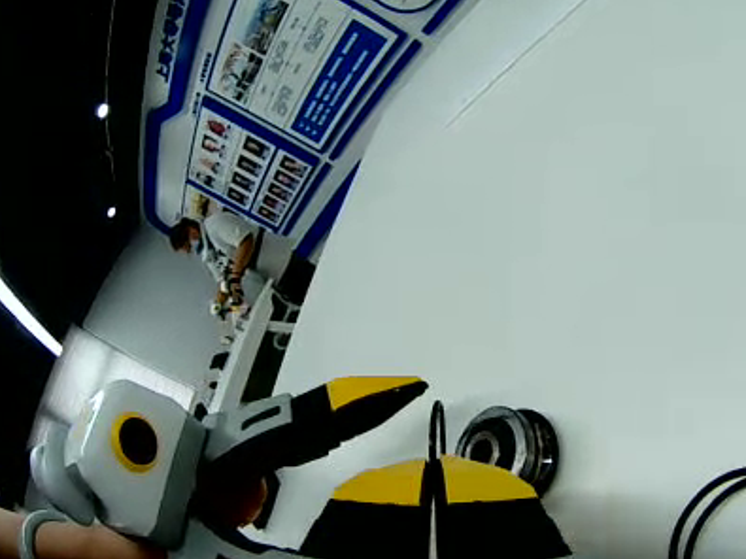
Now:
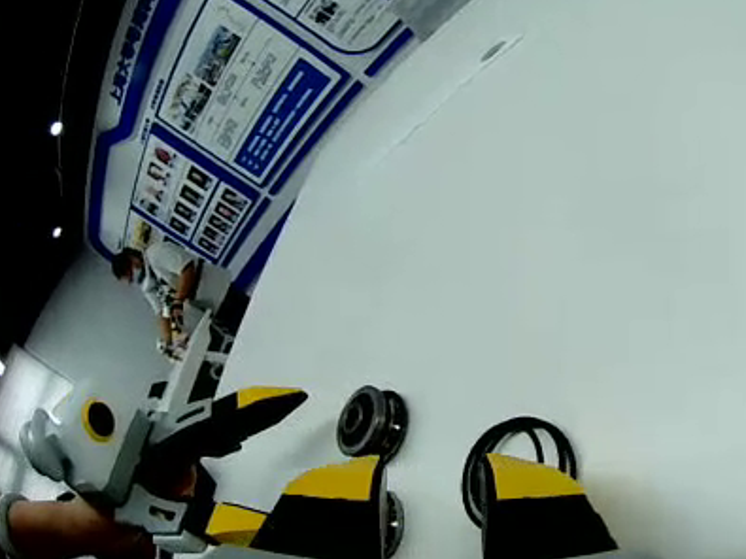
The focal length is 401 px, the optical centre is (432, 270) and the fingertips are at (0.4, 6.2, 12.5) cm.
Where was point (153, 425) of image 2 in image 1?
[209, 434]
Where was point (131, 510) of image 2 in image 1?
[189, 558]
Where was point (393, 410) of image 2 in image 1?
[542, 442]
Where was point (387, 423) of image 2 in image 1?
[536, 459]
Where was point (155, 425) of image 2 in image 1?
[212, 434]
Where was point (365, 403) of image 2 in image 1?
[501, 434]
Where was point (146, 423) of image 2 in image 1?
[199, 432]
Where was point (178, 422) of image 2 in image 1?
[244, 428]
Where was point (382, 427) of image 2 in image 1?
[531, 466]
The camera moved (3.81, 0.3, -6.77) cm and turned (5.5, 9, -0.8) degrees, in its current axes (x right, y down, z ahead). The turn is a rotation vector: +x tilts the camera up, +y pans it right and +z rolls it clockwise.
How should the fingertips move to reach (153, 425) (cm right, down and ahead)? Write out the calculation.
Match in image 1: (209, 434)
Lens distortion: too large to triangulate
Depth by eye: about 21.7 cm
Right of the camera: about -19.7 cm
Down from the camera: about 11.0 cm
Offset = (right, down, depth) - fingertips = (-19.7, 11.0, 21.7) - (0.4, 6.2, 12.5) = (-20.1, 4.8, 9.2) cm
Between the fingers? no
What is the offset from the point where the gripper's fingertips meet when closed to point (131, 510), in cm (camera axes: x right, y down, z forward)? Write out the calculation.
Match in image 1: (189, 558)
Lens distortion: too large to triangulate
Depth by eye: about 15.7 cm
Right of the camera: about -18.2 cm
Down from the camera: about 14.6 cm
Offset = (right, down, depth) - fingertips = (-18.2, 14.6, 15.7) - (0.4, 6.2, 12.5) = (-18.6, 8.4, 3.2) cm
Between the fingers? no
